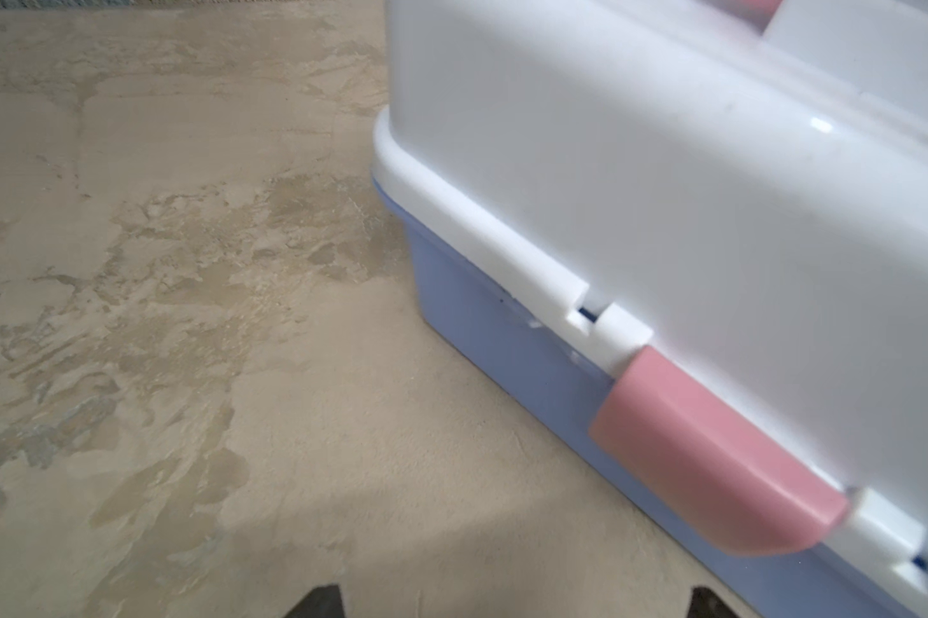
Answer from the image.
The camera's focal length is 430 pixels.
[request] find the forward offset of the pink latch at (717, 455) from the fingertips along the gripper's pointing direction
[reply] 1.2 cm
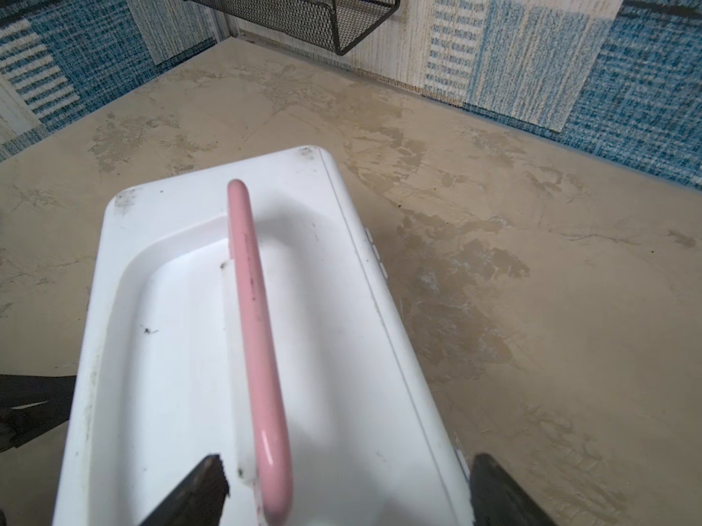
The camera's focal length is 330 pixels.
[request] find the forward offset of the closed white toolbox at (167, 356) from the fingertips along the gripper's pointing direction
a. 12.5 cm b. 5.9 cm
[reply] b. 5.9 cm
